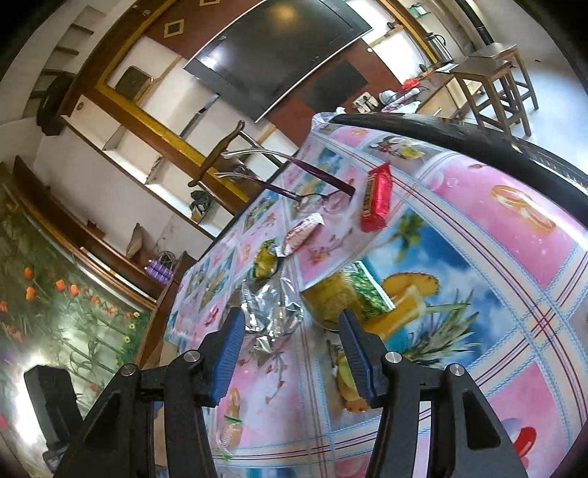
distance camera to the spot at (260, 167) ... 1.60 m.
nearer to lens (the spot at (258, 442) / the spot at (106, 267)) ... The spot at (258, 442).
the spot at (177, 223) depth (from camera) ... 1.72 m.
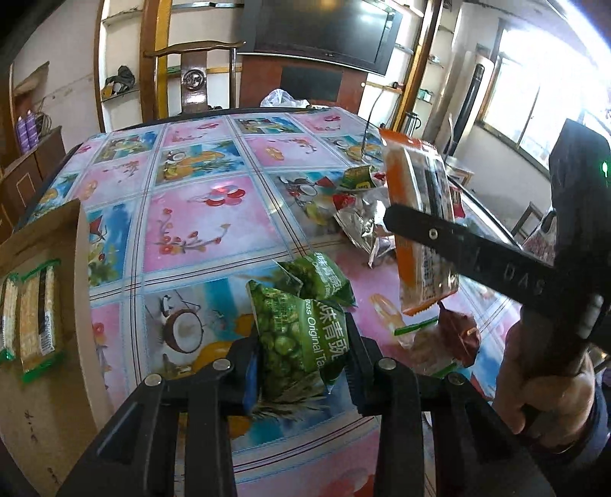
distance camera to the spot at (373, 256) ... 0.20 m.
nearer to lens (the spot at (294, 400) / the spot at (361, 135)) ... The spot at (294, 400).
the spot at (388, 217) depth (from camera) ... 0.14 m.
